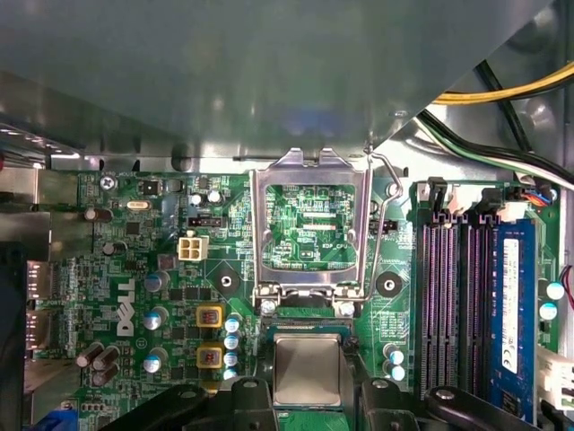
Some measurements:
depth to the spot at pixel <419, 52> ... 63 mm
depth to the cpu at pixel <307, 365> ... 156 mm
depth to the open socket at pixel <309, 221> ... 164 mm
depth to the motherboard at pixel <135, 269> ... 163 mm
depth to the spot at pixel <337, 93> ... 85 mm
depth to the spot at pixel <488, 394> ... 156 mm
